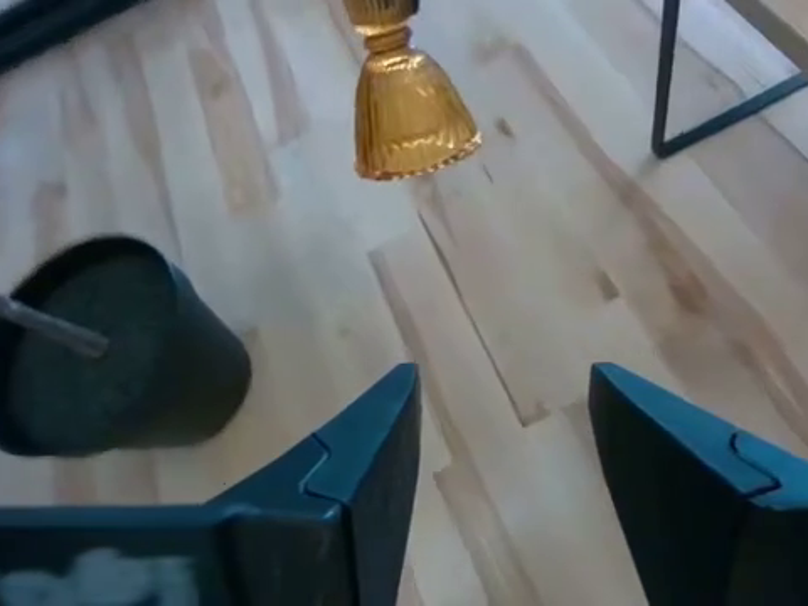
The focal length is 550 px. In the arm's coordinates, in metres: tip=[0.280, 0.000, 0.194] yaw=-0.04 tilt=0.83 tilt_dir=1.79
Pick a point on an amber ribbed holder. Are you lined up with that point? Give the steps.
Amber ribbed holder: at (418, 133)
Where the gripper would land if lowered vertically: (589, 490)
Gap right in the image ≈ -0.059 m
Gap up in the image ≈ 0.154 m
Image right, in the arm's axes = (cos(yaw), sin(yaw)) = (cos(-0.04), sin(-0.04)) = (0.999, -0.040)
Image up, in the arm's axes = (-sin(yaw), cos(yaw)) = (0.040, 0.999)
Move = gap right × image right + gap up × image up = -0.059 × (0.999, -0.040) + 0.154 × (0.040, 0.999) = (-0.053, 0.156) m
New position = tip + move = (0.280, 0.000) + (-0.053, 0.156) = (0.227, 0.156) m
Length of the move = √((-0.053)² + 0.156²) = 0.165 m
Lined up (within 0.02 m)? 0.165 ≥ 0.02, so no
